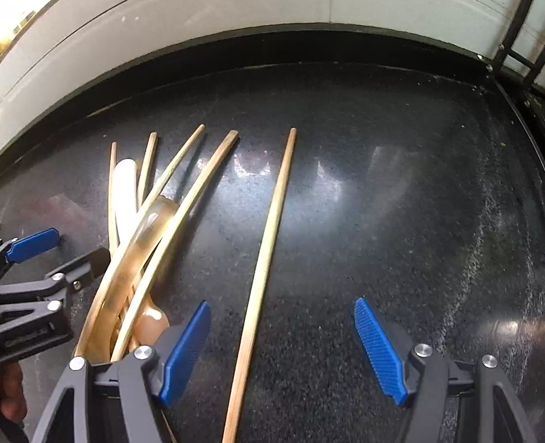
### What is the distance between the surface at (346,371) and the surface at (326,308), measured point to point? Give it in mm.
39 mm.

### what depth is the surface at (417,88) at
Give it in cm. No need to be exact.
19 cm.

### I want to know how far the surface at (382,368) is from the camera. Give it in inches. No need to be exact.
3 in.

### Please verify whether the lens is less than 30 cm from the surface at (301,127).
Yes.

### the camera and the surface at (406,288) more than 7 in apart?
No.

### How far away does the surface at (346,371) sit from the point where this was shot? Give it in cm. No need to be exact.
12 cm.

